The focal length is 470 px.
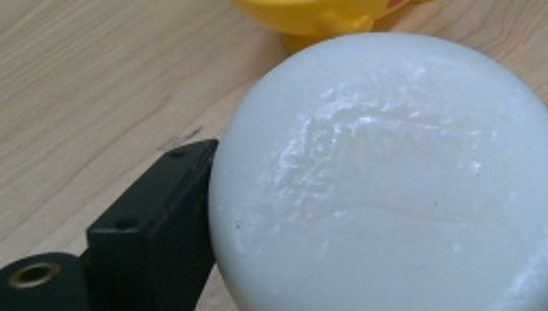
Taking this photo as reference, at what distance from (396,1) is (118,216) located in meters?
0.127

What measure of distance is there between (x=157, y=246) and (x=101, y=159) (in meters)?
0.132

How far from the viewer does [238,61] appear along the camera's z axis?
0.676 ft

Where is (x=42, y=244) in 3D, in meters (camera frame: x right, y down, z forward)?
(-0.081, 0.032, 0.181)

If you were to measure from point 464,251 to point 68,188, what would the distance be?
0.525 feet

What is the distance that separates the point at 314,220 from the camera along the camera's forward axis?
0.074 metres

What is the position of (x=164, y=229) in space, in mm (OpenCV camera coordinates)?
(-16, 11, 73)

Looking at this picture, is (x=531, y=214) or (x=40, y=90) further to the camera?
(x=40, y=90)

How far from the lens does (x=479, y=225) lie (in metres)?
0.070

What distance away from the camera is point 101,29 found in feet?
0.726

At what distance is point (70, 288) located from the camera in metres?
0.066

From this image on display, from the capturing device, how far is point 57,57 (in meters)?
0.217

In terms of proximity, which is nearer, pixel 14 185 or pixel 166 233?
pixel 166 233

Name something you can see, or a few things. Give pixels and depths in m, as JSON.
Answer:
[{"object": "ball", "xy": [394, 209], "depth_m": 0.073}]

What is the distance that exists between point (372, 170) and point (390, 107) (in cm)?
1.1

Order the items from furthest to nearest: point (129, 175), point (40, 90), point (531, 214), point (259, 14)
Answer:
point (40, 90) > point (129, 175) > point (259, 14) > point (531, 214)

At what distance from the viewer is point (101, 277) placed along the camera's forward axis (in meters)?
0.071

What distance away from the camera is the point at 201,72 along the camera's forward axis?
20.6 centimetres
